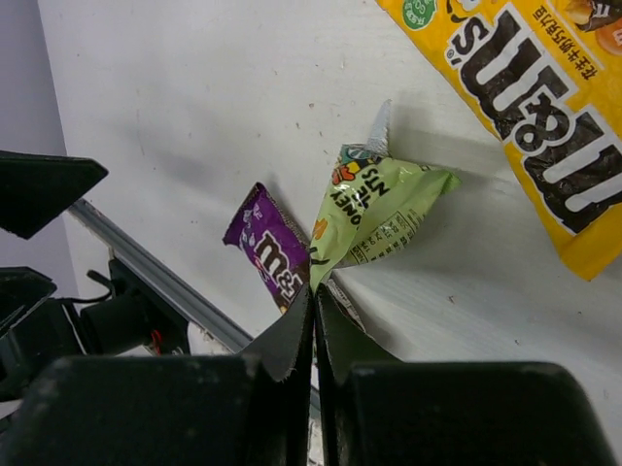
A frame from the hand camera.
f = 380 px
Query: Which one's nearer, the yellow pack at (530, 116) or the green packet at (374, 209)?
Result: the yellow pack
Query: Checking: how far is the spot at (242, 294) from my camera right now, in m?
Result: 0.305 meters
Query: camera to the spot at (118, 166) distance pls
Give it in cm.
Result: 42.2 centimeters
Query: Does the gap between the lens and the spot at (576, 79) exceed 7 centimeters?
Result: yes
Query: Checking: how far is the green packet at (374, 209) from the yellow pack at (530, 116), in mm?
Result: 57 millimeters
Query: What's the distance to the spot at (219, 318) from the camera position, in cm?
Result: 34.0 centimeters
